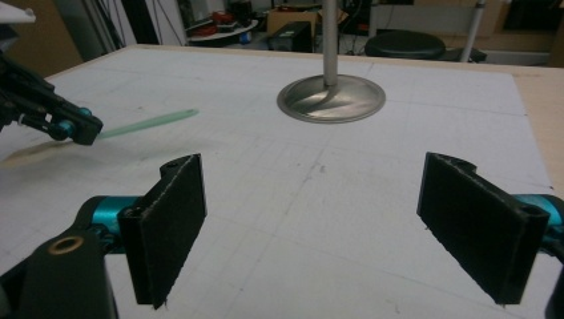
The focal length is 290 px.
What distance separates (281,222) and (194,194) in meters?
0.148

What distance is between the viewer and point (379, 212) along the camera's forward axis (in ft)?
0.767

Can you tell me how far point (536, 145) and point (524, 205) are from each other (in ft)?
0.967

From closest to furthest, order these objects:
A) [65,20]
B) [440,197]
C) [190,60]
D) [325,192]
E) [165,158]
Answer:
[440,197]
[325,192]
[165,158]
[190,60]
[65,20]

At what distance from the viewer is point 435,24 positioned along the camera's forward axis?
1.762 metres

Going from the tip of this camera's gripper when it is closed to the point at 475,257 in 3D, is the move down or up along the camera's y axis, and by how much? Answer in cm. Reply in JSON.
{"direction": "down", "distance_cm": 1.9}

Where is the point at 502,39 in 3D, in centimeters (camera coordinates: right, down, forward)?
(156.2, -85.1, 203.4)

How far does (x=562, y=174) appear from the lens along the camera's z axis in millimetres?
250

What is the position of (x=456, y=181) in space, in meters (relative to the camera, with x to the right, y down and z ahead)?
(0.050, 0.007, 0.083)

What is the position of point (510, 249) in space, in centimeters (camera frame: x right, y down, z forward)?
(5.1, 2.0, 6.4)

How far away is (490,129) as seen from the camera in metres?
0.310

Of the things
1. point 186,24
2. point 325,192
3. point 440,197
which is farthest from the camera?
point 186,24

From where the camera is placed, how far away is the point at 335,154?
0.299 meters

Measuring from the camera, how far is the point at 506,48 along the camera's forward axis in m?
2.040

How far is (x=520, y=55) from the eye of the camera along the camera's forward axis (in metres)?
1.978

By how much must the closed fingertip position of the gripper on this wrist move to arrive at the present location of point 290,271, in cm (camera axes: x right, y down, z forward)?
(-0.3, 7.1, 8.7)

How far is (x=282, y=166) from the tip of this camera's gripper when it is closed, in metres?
0.179

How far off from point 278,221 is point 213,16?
126.14 inches

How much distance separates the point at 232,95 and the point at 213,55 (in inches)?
8.57

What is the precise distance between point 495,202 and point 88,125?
0.332 metres

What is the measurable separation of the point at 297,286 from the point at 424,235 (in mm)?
101

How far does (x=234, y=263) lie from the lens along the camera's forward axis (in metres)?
0.207

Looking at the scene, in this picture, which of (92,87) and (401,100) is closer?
(401,100)

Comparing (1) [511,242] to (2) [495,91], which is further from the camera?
(2) [495,91]

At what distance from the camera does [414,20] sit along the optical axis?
1817 millimetres

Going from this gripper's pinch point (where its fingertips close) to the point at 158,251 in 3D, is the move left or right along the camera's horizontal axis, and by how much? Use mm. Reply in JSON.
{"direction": "left", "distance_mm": 39}

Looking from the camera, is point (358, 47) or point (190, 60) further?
point (358, 47)
